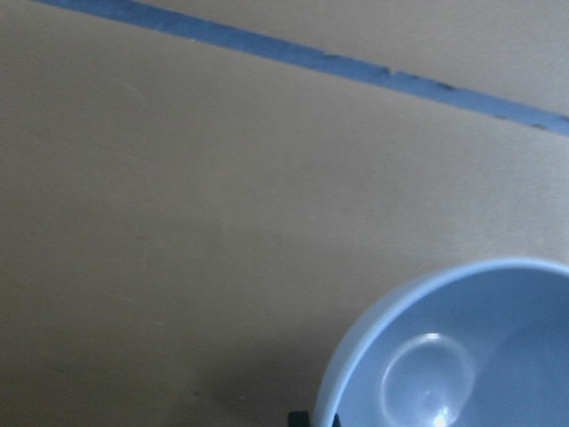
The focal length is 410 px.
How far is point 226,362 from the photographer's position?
0.19 metres

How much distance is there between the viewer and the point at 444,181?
0.21 m

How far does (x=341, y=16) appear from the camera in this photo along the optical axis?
0.632ft

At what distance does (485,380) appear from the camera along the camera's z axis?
19.0cm

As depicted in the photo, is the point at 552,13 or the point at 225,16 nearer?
the point at 225,16

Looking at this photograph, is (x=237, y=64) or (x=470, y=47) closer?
(x=237, y=64)

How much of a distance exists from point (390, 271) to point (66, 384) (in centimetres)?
15.3

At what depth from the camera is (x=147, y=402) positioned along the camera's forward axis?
0.18 m

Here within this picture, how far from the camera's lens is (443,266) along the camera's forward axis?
0.21 meters

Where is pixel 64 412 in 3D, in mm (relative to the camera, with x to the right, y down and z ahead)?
(-94, 83, 175)

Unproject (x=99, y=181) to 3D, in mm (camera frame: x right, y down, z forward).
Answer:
(-78, -14, 174)

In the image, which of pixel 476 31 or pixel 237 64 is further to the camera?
pixel 476 31

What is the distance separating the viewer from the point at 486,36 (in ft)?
0.68

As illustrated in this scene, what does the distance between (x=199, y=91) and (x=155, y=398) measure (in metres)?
0.14

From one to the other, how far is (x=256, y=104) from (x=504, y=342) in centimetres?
15.5

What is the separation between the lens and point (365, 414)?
18.3 centimetres

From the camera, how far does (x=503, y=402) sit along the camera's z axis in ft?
0.62

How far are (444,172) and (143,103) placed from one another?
14.5 centimetres

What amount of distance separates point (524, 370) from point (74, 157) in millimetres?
217

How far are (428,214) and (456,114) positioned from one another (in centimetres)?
5.2

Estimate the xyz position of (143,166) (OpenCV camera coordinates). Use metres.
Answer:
(-0.061, -0.021, 0.178)
